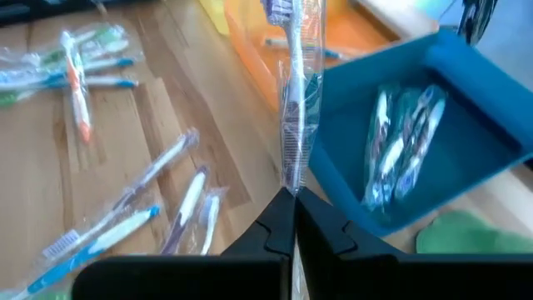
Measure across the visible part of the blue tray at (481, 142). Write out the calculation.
Actual size: about 18.7 cm
Opposite edges: (378, 53), (457, 195)
Size in pixels = sqrt((457 - 378)^2 + (195 - 53)^2) = 162 px
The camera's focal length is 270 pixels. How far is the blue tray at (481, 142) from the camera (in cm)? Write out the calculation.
Depth = focal length * actual size / size in pixels = 270 * 18.7 / 162 = 31.2 cm
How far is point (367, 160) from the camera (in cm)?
30.7
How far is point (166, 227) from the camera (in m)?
0.27
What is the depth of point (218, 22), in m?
0.43
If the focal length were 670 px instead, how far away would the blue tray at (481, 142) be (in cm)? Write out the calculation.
Depth = focal length * actual size / size in pixels = 670 * 18.7 / 162 = 77.3 cm
